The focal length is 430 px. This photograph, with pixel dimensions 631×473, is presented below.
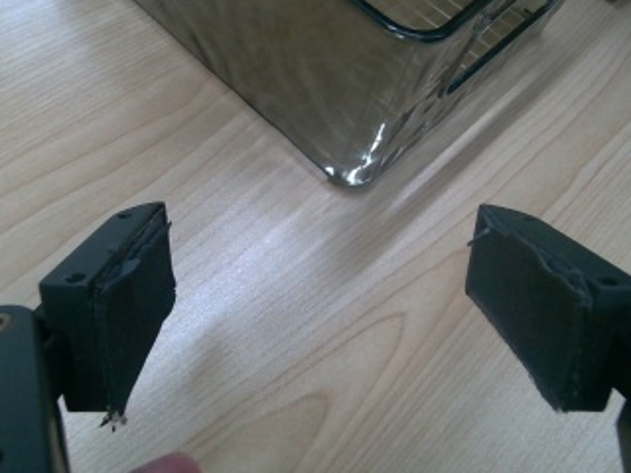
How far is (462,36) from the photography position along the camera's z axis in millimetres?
113

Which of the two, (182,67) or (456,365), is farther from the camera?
(182,67)

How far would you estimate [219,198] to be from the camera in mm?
162

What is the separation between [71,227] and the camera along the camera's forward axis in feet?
0.491

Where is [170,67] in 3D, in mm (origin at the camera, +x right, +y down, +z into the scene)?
(-64, -74, 184)

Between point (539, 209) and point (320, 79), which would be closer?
point (320, 79)

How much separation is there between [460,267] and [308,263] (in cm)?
5.7

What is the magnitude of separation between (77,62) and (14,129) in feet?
0.132

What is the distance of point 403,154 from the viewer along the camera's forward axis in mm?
181

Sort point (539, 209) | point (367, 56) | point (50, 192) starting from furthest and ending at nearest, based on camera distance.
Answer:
point (539, 209) → point (50, 192) → point (367, 56)

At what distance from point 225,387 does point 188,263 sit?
4.5 centimetres

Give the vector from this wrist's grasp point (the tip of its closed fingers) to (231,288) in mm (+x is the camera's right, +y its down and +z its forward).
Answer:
(-29, 23, 41)

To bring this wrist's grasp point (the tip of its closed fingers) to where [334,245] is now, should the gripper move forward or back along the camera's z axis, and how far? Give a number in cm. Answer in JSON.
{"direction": "forward", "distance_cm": 5.3}

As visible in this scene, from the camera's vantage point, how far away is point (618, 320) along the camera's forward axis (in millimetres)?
72

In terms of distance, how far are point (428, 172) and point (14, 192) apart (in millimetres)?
161

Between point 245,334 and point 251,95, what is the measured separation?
95 mm

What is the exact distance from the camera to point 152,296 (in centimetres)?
9.5

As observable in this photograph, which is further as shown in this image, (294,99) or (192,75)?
(192,75)

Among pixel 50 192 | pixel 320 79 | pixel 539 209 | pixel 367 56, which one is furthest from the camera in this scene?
pixel 539 209

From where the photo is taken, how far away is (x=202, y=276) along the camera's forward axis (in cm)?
14.9

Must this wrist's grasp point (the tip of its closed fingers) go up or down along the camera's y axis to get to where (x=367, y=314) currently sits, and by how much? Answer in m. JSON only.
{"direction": "down", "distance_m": 0.032}

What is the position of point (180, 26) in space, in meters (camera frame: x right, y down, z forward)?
(-0.057, -0.088, 0.177)

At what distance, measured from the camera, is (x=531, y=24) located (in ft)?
0.597

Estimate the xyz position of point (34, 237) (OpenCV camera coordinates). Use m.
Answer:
(-0.100, 0.000, 0.146)

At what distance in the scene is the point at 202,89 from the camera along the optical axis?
18.1 cm

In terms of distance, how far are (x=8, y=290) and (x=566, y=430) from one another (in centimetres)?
19.1

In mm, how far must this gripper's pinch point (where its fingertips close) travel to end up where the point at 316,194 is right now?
62
